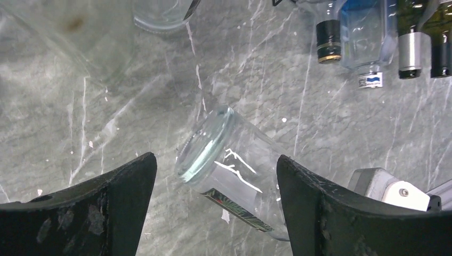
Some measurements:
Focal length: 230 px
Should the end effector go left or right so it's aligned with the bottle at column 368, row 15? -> right
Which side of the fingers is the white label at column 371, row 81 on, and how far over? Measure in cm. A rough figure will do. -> 21 centimetres right
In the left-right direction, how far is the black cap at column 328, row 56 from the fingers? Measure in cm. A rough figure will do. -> 14 centimetres right
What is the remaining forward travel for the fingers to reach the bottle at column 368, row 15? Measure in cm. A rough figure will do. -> 24 centimetres
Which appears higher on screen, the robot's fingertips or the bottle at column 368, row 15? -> the bottle at column 368, row 15
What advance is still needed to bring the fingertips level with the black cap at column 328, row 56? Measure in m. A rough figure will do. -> 0.18 metres
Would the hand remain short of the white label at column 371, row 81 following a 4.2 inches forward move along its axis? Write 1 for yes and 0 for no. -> 1
